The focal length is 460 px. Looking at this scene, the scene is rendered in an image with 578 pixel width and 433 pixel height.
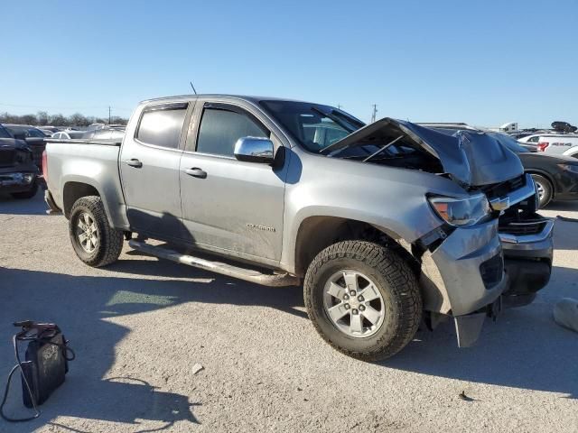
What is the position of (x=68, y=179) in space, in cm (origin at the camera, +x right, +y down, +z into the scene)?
(-264, -44, 545)

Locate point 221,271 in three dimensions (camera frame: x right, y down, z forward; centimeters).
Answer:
(-60, 49, 407)

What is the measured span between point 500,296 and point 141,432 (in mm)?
2705

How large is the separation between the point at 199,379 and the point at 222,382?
168 millimetres

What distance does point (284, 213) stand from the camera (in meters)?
3.62

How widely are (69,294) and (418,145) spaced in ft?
11.9

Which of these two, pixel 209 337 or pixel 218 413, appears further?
pixel 209 337

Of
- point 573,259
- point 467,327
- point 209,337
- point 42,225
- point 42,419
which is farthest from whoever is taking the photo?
point 42,225

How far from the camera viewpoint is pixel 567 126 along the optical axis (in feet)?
96.3

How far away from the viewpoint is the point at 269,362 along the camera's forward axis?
337 centimetres

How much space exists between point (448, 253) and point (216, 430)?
70.9 inches

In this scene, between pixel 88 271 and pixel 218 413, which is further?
pixel 88 271

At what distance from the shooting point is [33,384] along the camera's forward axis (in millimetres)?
2707

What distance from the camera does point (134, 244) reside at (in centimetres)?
491

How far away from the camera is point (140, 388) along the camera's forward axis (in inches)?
118

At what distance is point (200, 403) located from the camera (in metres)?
2.84

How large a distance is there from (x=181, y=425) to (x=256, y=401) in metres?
0.49

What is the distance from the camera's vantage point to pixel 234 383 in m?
3.08

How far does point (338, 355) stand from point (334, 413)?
0.71 m

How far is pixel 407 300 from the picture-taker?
3096 mm

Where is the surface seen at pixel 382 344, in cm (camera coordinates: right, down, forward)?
(66, 90, 322)

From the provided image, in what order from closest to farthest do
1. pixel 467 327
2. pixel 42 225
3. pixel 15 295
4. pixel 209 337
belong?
pixel 467 327 < pixel 209 337 < pixel 15 295 < pixel 42 225

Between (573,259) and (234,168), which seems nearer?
(234,168)
